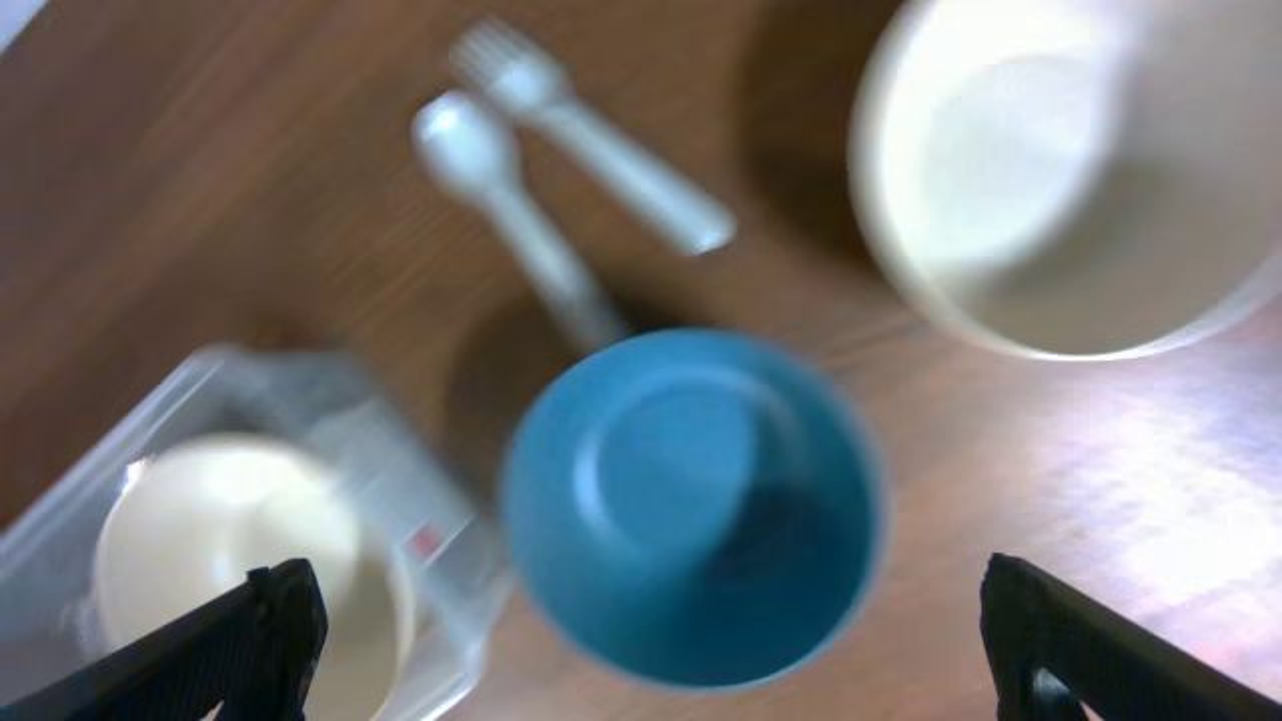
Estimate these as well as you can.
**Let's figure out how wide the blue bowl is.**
16.8 cm

